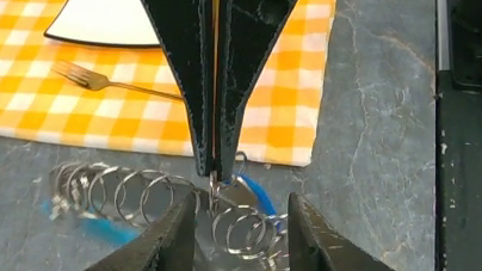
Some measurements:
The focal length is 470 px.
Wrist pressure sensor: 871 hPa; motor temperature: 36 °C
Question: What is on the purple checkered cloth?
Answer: The cloth is yellow-orange and white, not purple; a fork and a plate are on it.

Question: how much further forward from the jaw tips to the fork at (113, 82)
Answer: 29.8 cm.

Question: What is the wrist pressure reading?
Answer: The wrist pressure sensor reads 871 hPa.

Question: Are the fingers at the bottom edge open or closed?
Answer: They are open, with a gap between them.

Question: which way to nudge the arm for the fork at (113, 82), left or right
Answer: Left.

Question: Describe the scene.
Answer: A grey, stone-like surface holds a checkered cloth with a fork and part of a white, dark-rimmed plate on it. Long black jaws reach down from the top toward coiled metal wire with something blue beside it. Two dark fingers show at the bottom edge.

